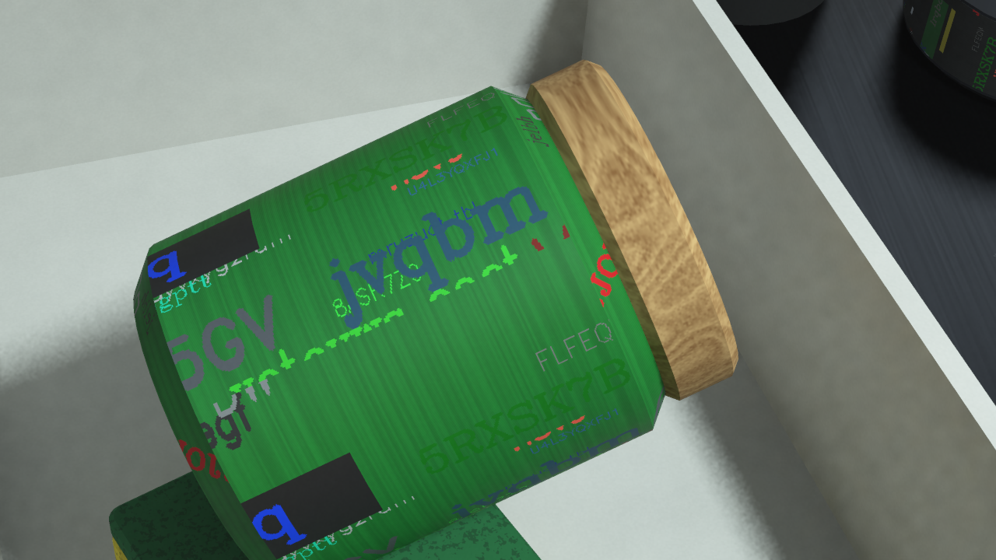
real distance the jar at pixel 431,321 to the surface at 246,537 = 5.2 centimeters
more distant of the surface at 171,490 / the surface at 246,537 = the surface at 171,490
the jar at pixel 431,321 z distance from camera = 29.5 centimeters
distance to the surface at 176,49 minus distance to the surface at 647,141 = 16.3 centimeters
